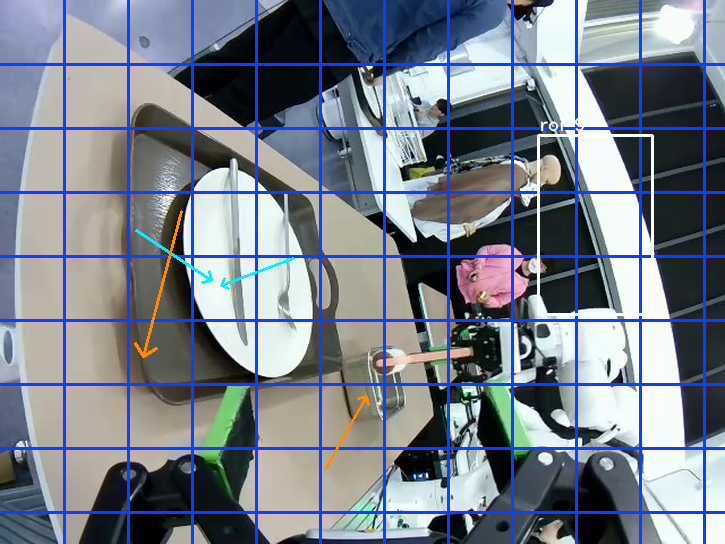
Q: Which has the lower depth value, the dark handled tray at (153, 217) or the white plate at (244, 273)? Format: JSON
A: {"result": "dark handled tray"}
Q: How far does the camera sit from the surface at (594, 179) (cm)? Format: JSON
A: {"result_cm": 388.3}
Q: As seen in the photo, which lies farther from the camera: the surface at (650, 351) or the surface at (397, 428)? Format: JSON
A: {"result": "surface at (650, 351)"}
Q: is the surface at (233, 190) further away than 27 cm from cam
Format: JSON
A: {"result": true}
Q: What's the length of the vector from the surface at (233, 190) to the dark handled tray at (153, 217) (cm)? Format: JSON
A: {"result_cm": 12.5}
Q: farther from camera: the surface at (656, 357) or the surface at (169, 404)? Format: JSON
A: {"result": "surface at (656, 357)"}
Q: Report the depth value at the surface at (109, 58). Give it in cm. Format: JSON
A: {"result_cm": 32.4}
